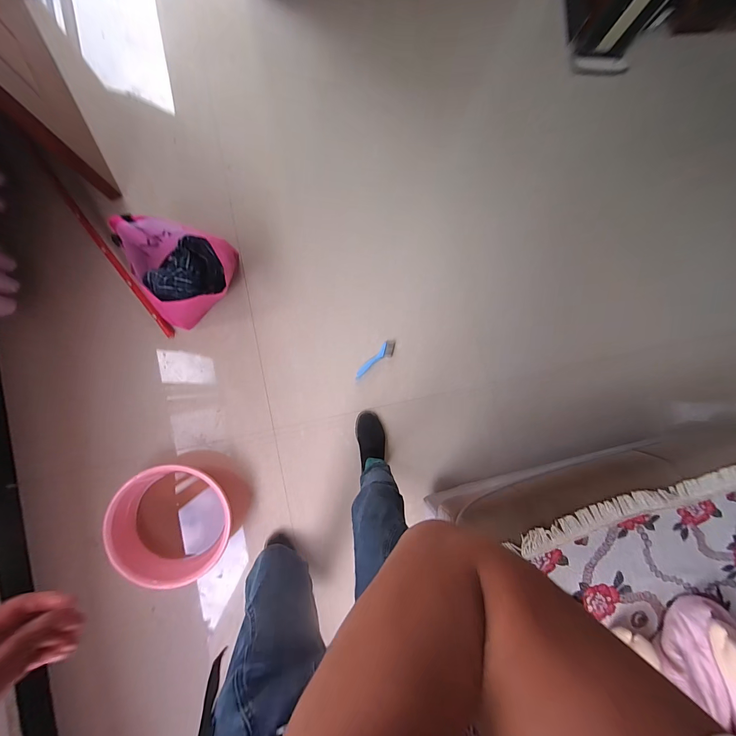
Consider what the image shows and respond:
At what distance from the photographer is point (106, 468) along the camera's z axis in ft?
3.495

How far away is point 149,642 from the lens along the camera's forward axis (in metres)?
1.024

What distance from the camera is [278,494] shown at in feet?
3.594

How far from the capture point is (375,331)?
117.3cm

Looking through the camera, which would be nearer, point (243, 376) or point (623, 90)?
point (243, 376)

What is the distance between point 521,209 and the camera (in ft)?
6.537

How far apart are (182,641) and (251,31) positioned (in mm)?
2221

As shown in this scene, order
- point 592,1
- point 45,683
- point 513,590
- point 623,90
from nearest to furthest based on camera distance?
point 513,590
point 45,683
point 592,1
point 623,90

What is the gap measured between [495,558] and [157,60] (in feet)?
6.194

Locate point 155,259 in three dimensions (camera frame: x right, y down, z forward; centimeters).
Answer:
(-67.7, -34.5, 104.3)

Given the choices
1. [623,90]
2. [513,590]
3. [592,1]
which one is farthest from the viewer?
[623,90]

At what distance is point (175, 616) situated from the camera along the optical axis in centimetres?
106.4

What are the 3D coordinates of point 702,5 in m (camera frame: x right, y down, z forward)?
(1.296, -1.407, 1.270)

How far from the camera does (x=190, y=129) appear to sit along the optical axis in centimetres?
111.9

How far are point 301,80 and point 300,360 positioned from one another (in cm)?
112.0

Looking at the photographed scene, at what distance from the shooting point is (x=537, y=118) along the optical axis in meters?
1.613

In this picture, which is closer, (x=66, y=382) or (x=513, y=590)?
(x=513, y=590)

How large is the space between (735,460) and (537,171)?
1679 mm

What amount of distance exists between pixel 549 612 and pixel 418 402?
3.523 ft

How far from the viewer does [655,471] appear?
85.5 cm

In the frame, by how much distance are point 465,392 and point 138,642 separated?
1345 millimetres

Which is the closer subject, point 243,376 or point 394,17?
point 243,376

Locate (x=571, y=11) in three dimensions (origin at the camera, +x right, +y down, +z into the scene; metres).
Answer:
(0.788, -1.377, 1.266)
